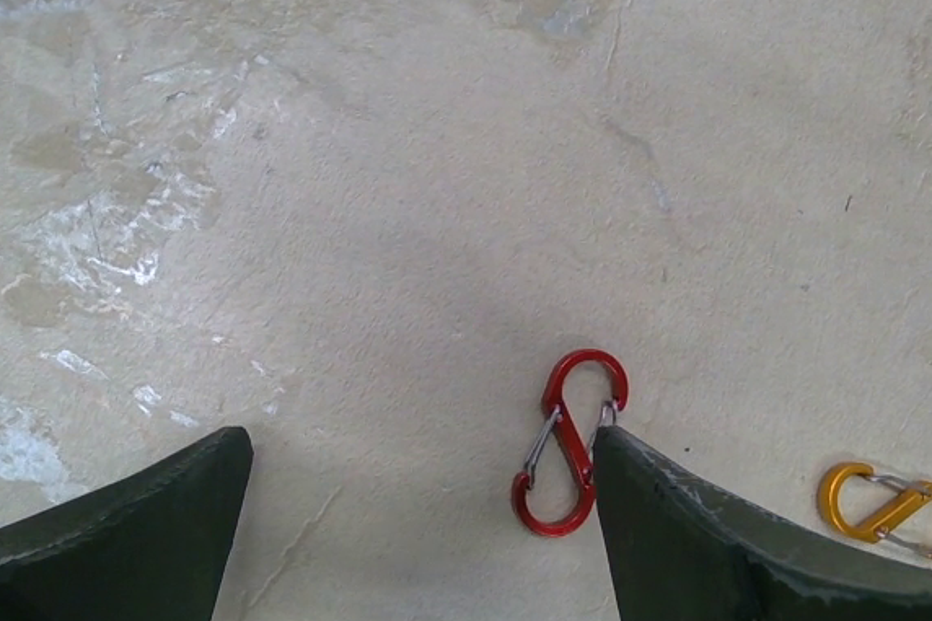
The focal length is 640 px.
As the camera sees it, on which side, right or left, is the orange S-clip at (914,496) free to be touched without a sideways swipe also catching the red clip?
Right
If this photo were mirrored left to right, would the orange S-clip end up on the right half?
No
